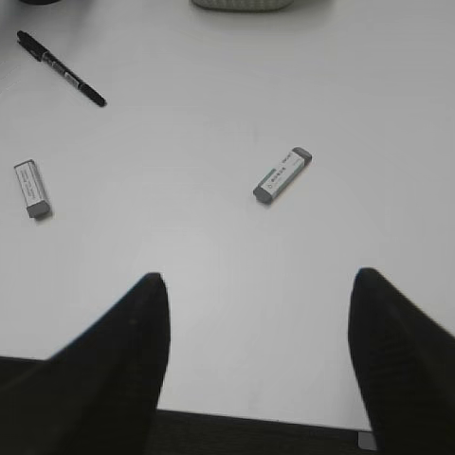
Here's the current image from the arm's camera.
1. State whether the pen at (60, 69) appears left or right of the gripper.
Left
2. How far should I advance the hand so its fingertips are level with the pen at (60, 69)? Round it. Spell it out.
Thirty-eight centimetres
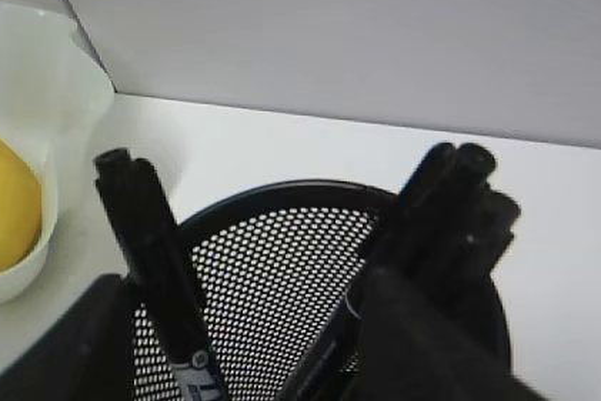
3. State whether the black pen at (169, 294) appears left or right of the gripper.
Left
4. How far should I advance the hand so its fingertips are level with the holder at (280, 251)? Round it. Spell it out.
Four centimetres
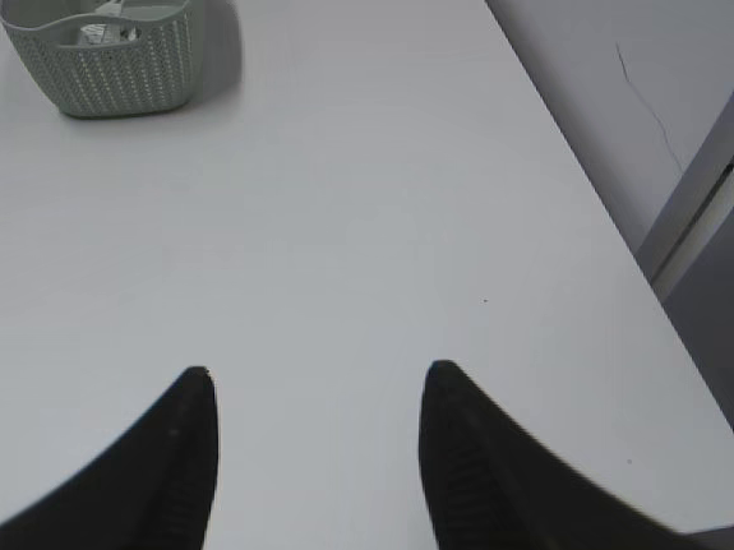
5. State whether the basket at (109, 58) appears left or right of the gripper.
Left
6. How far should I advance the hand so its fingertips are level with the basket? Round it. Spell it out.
Forty-one centimetres
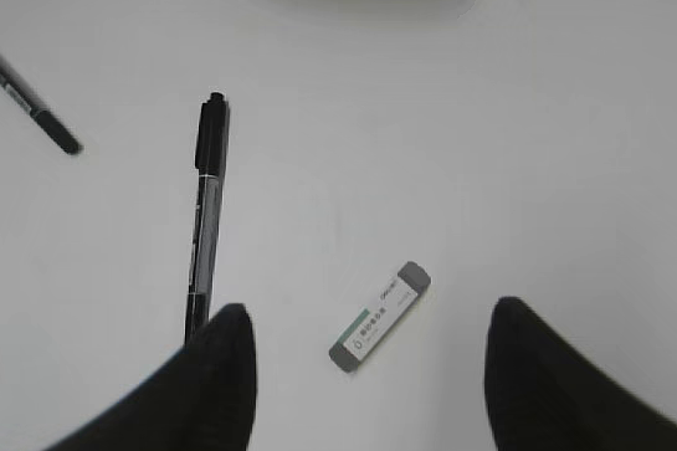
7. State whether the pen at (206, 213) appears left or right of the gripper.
Left
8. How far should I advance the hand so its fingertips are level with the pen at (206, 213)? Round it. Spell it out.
Nineteen centimetres
